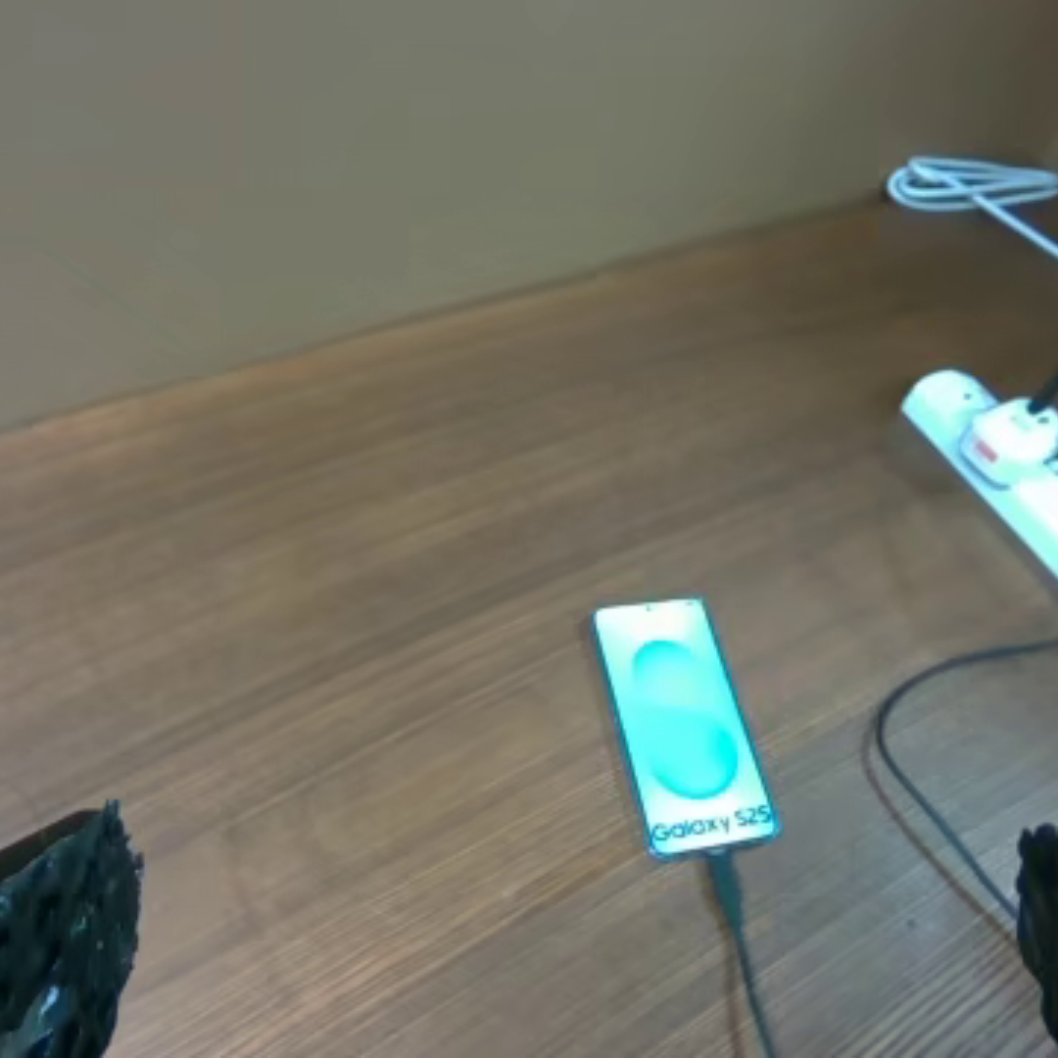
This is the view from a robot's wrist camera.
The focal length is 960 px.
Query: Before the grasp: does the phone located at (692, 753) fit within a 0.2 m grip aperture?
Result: Yes
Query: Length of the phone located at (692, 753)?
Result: Somewhere around 13.8 cm.
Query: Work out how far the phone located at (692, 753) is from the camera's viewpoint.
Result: I'd say 50.0 cm.
